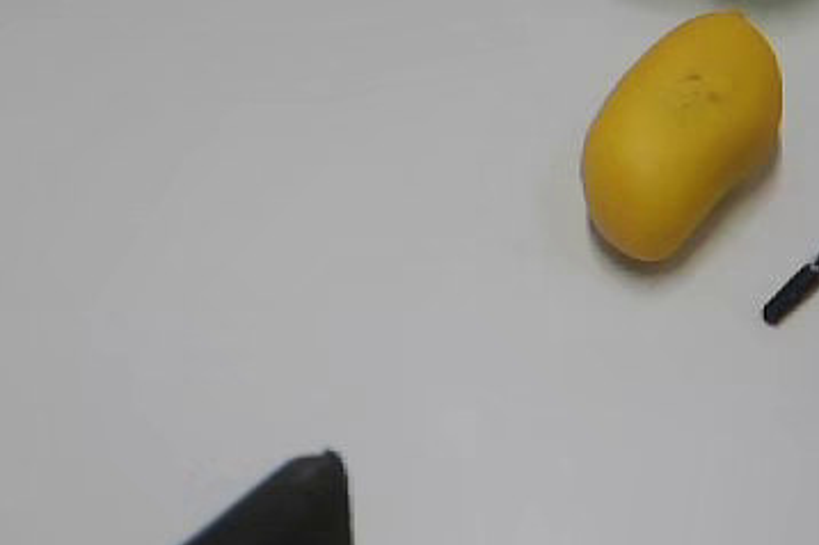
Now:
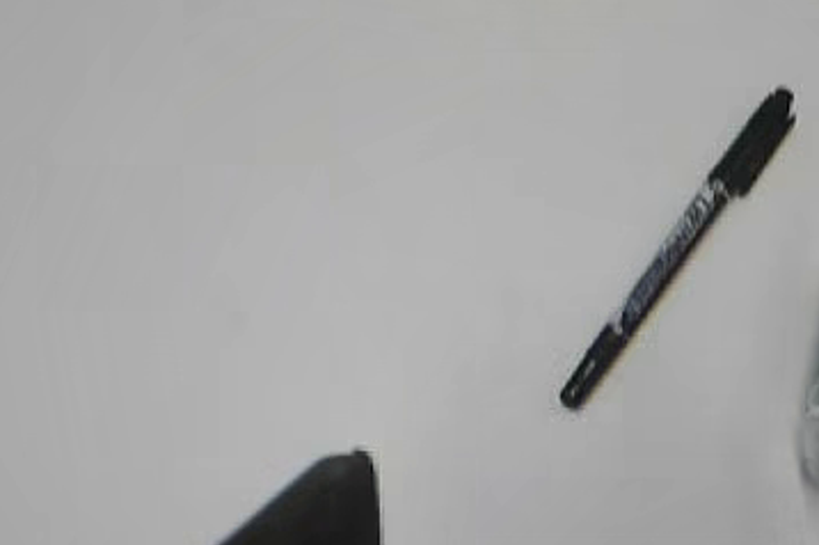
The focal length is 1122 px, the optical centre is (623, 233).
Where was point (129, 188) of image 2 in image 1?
[442, 149]
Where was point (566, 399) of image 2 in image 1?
[766, 316]
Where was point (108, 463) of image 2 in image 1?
[406, 318]
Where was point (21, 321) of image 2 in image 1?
[355, 222]
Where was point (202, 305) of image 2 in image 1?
[487, 227]
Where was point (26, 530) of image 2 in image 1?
[341, 353]
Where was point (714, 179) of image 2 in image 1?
out of view
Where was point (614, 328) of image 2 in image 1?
[811, 267]
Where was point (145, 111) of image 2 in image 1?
[459, 103]
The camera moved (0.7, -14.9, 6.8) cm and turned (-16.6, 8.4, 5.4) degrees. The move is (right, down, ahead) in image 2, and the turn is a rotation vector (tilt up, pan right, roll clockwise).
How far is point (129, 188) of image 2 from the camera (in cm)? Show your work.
Match in image 1: (442, 149)
Lens distortion: small
Without the rotation = (442, 149) rotated by (16.6, -8.4, -5.4) degrees = (224, -177)
Parallax in y = -177 − 188 = -365 px
Pixels from centre = -177 − 233 = -410 px
Depth = (focal length × move down − pixels from centre × move ahead) ÷ parallax = (1122 × (-14.9) − (-410) × 6.8) ÷ (-365) = (-16717.8 − (-2788)) ÷ (-365) = -13929.8 ÷ (-365) = 38.2 cm
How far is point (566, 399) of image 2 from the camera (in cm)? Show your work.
Match in image 1: (766, 316)
Lens distortion: small
Without the rotation = (766, 316) rotated by (16.6, -8.4, -5.4) degrees = (593, -19)
Parallax in y = -19 − 399 = -418 px
Pixels from centre = -19 − 233 = -252 px
Depth = (focal length × move down − pixels from centre × move ahead) ÷ parallax = (1122 × (-14.9) − (-252) × 6.8) ÷ (-418) = (-16717.8 − (-1713.6)) ÷ (-418) = -15004.2 ÷ (-418) = 35.9 cm
